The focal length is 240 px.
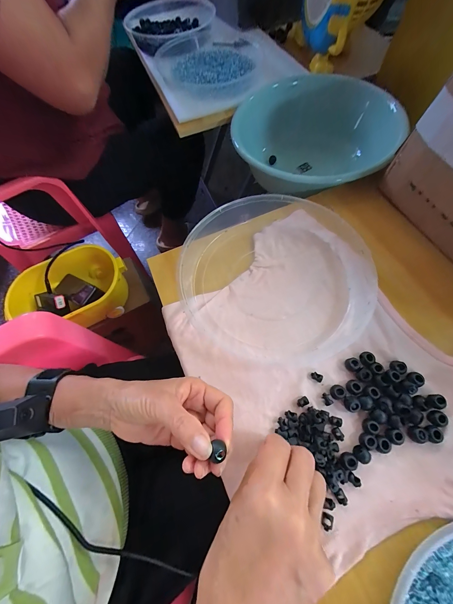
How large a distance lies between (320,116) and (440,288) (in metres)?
0.422

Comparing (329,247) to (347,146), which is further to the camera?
(347,146)

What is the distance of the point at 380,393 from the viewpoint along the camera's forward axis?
0.250 meters

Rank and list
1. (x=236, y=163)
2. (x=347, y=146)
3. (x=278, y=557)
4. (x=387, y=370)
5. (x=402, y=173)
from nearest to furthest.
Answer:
(x=278, y=557) < (x=387, y=370) < (x=402, y=173) < (x=347, y=146) < (x=236, y=163)

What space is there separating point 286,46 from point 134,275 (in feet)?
2.352

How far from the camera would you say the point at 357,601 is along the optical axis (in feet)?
0.648

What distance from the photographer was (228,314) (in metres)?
0.307

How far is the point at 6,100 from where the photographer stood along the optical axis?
380 millimetres

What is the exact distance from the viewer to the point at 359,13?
1.434 ft

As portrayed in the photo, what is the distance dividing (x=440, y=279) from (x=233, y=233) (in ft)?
0.951

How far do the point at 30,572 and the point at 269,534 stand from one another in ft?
0.705

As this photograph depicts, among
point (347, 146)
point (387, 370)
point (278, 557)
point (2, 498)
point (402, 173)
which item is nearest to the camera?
point (278, 557)

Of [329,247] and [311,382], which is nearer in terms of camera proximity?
[311,382]

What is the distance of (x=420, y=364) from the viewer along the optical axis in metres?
0.267

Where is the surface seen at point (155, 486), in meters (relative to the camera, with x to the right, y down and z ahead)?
(-0.107, 0.279, 0.358)

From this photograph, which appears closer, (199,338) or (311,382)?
(311,382)

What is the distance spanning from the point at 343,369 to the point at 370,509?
0.413 feet

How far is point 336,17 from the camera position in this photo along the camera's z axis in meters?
0.440

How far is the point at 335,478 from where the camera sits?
22.1 cm

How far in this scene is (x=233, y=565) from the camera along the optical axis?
0.147 meters

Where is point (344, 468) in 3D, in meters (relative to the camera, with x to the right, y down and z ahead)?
(0.114, 0.161, 0.229)

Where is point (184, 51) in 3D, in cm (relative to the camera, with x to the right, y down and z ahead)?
(-10.3, -60.5, 57.1)

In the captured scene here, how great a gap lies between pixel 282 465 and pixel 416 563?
122mm
